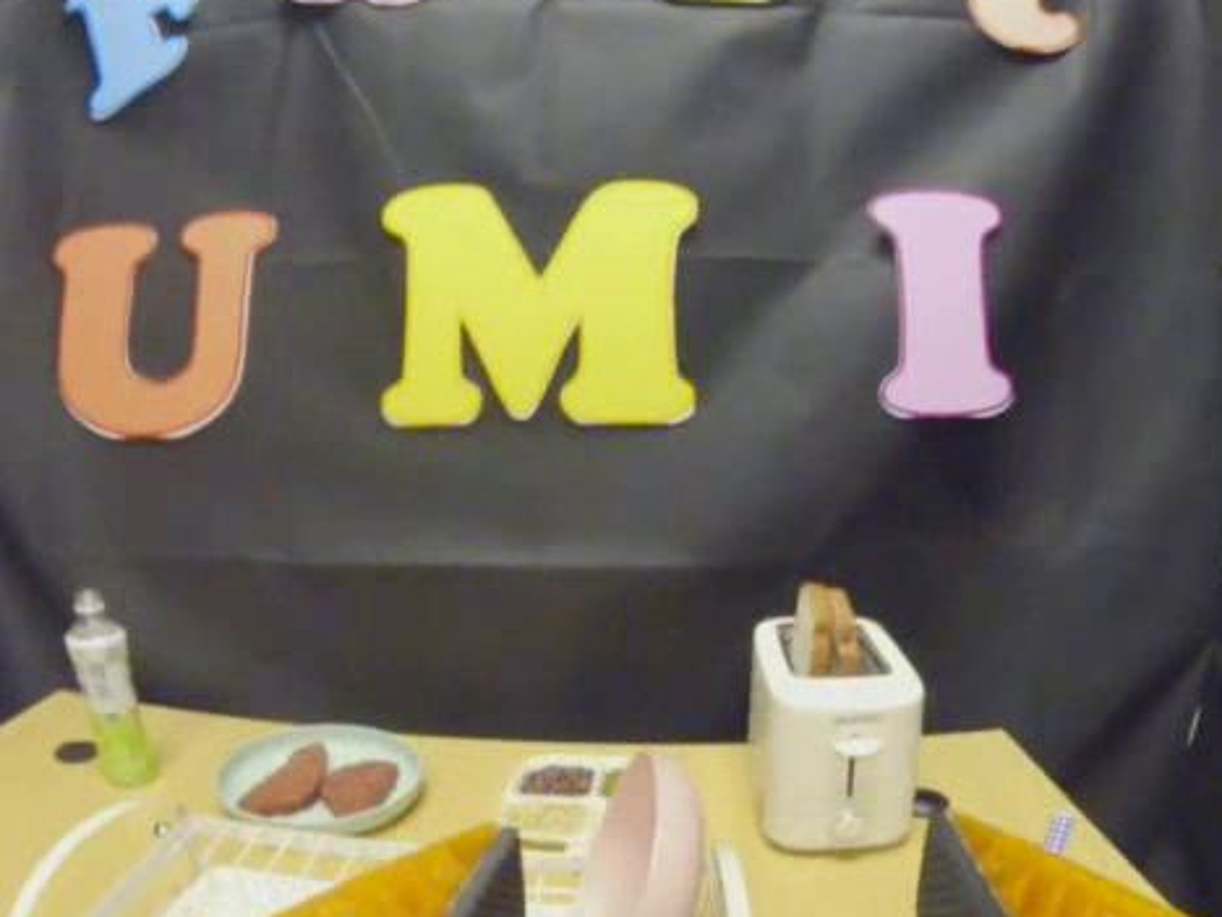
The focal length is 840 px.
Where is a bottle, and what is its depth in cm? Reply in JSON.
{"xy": [108, 696], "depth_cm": 59.8}
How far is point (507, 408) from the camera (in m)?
0.899
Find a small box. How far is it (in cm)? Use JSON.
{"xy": [560, 798], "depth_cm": 71.3}
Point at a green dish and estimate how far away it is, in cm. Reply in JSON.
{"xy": [319, 777], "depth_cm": 69.1}
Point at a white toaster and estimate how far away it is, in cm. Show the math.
Position in the image: (834, 732)
Opposite edges: (750, 734), (920, 734)
Span in pixels = 920 - 750 = 170 px
True span ~ 13.6 cm
Distance from the camera = focal length * true span / span in pixels = 840 * 13.6 / 170 = 67.2 cm
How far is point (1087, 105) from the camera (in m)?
0.901
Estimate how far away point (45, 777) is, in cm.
59.8
